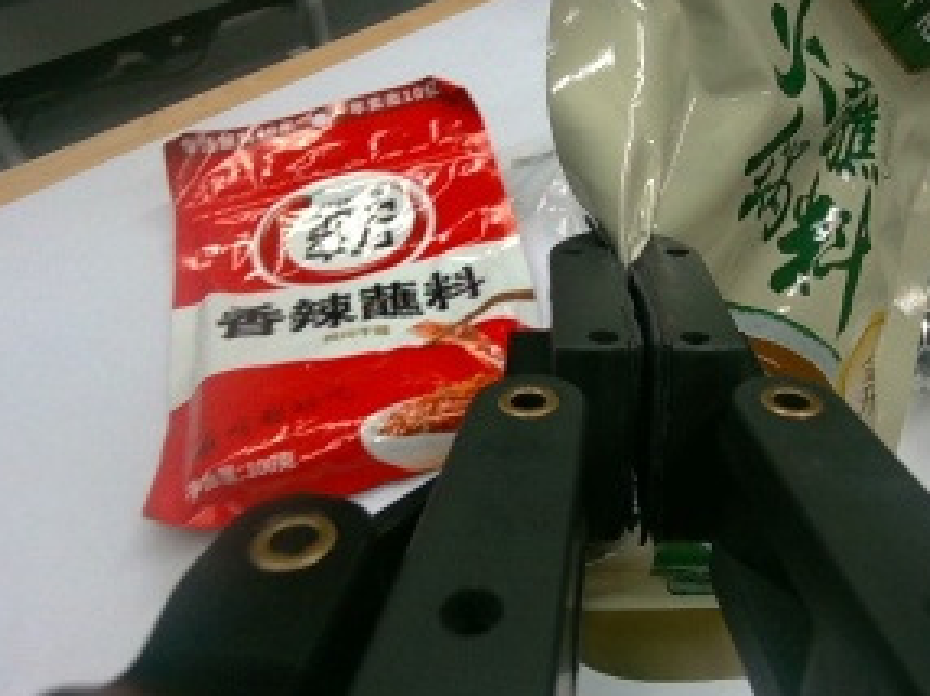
I'm curious how wide the red seasoning pouch located at (356, 300) is. Answer in meters. Roughly is fine.
Answer: 0.15 m.
